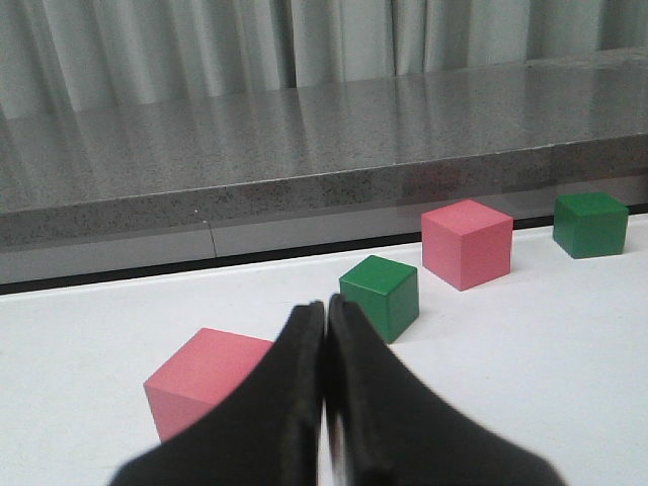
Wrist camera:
<question>Distance of the green cube located at 382,294 from the lens? A rough figure will do. Don't use digits.</question>
<answer>thirty-nine centimetres</answer>
<question>Which way should the end effector shift to line up with the green cube located at 382,294, left or right?</question>
<answer>right</answer>
